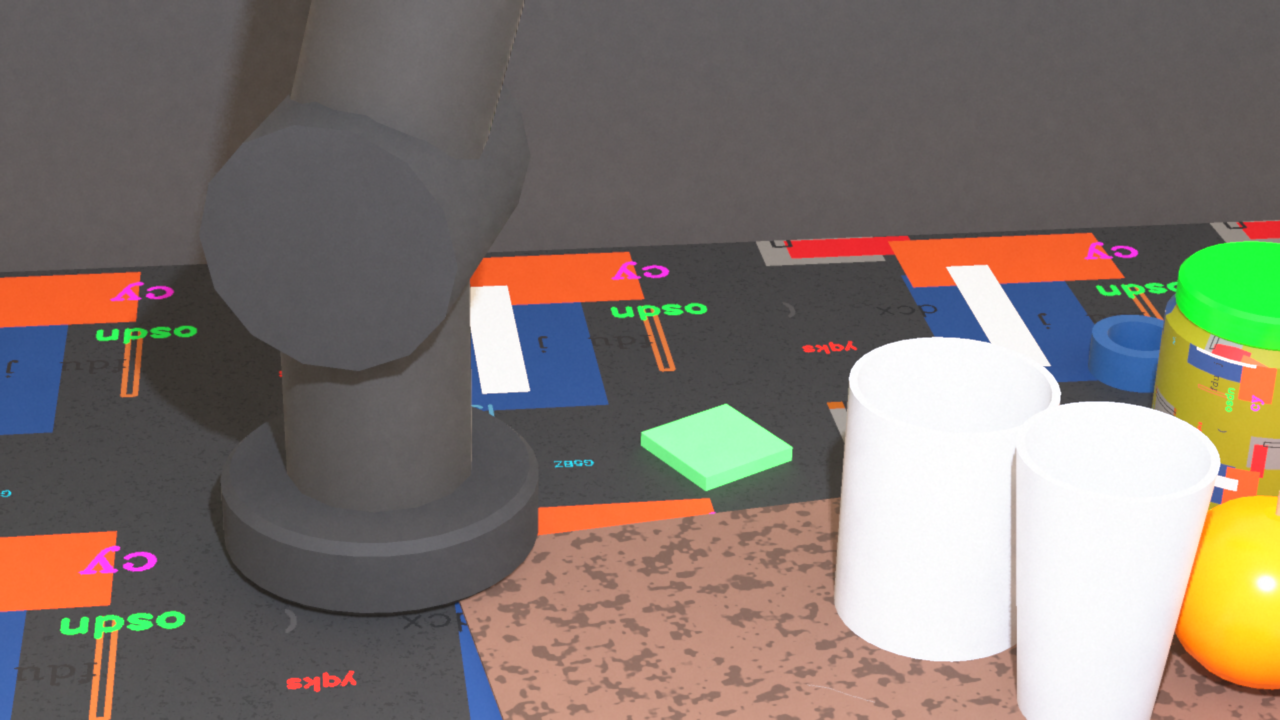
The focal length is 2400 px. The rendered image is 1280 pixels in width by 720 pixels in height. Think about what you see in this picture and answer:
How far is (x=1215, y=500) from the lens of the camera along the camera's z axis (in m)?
1.009

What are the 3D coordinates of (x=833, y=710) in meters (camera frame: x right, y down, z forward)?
(0.075, 0.136, 0.933)

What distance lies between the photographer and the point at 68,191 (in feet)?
4.575

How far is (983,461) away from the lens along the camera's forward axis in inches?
36.29

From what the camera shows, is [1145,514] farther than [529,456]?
No

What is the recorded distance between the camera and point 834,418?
3.754 feet

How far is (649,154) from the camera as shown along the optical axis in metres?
1.436

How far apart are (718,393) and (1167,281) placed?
280 millimetres

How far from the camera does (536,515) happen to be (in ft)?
3.367

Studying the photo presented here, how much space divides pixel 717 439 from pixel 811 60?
0.385 metres

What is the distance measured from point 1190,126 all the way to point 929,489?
62.6 cm

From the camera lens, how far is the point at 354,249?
914mm

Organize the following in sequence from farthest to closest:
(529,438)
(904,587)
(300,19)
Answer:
(300,19)
(529,438)
(904,587)

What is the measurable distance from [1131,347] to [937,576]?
1.004 feet

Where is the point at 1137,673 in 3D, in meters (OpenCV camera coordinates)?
(0.187, 0.118, 0.901)

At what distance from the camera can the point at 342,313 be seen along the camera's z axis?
0.928m

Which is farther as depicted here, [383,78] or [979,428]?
[979,428]
